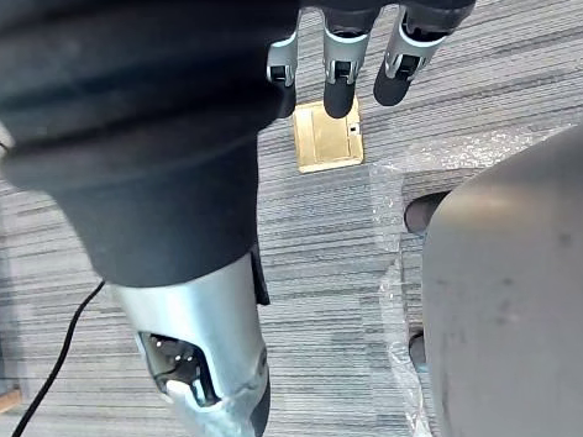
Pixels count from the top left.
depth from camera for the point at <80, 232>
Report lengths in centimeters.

around 7.1 cm

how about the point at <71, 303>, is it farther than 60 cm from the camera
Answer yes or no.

yes

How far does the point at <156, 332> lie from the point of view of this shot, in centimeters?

around 8.0 cm

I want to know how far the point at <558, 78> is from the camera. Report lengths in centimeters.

around 52.1 cm

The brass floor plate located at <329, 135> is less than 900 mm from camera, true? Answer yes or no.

yes

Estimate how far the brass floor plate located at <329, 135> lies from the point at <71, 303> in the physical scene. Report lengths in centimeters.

around 64.3 cm

